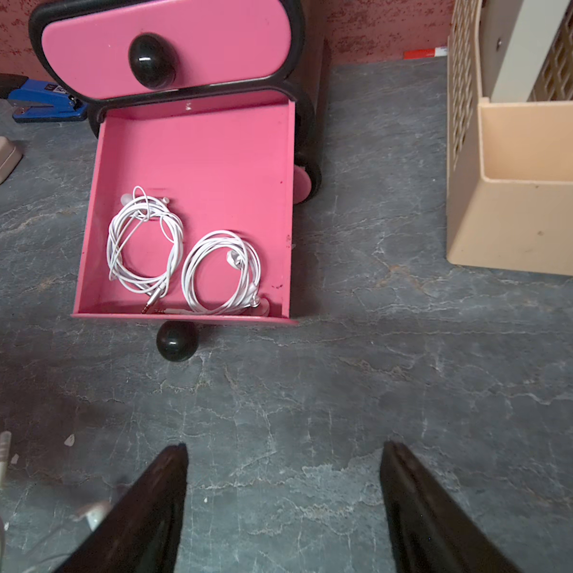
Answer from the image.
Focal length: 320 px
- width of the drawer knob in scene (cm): 3.0
